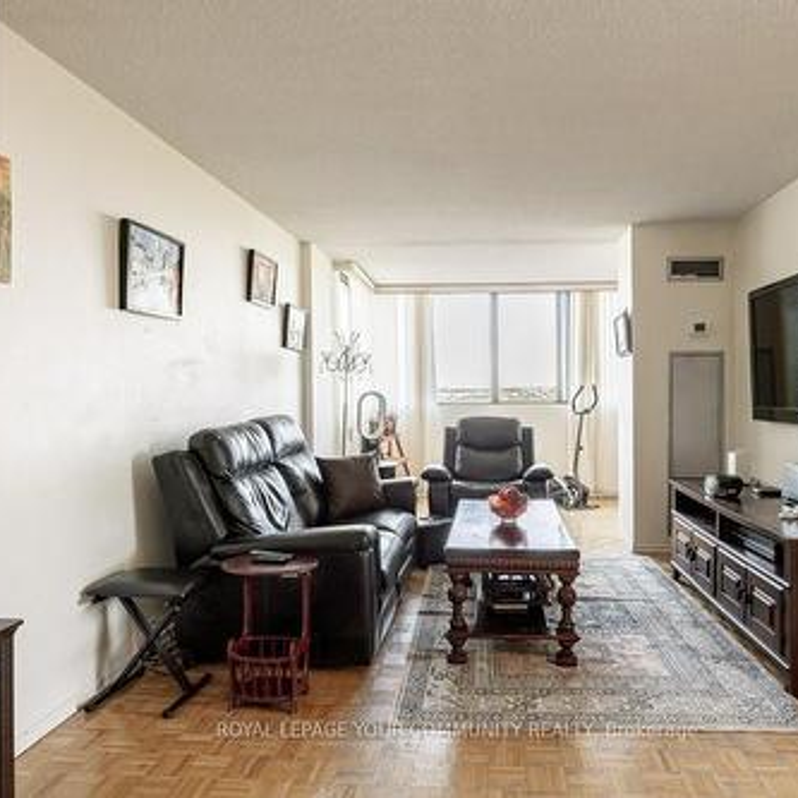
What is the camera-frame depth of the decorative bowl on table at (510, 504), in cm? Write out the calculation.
Edge pixels: (494, 515), (524, 491)
Actual size across the line of sight: about 19.9 cm
Apparent size = sqrt((524 - 494)^2 + (515 - 491)^2) = 38 px
Focal length: about 690 px
Distance = focal length * actual size / apparent size = 690 * 19.9 / 38 = 361.3 cm
